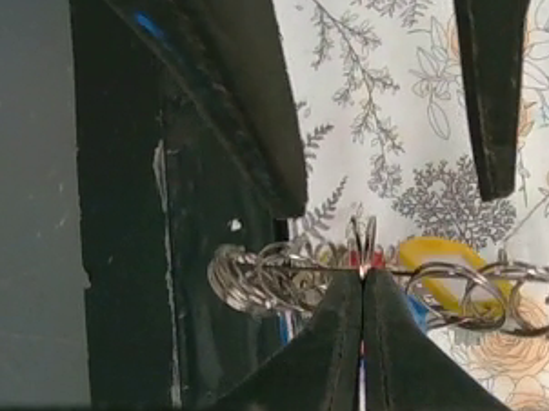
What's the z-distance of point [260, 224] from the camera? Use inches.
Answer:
15.2
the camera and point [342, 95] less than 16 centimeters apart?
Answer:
Nope.
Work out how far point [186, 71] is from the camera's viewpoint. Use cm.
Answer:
11.0
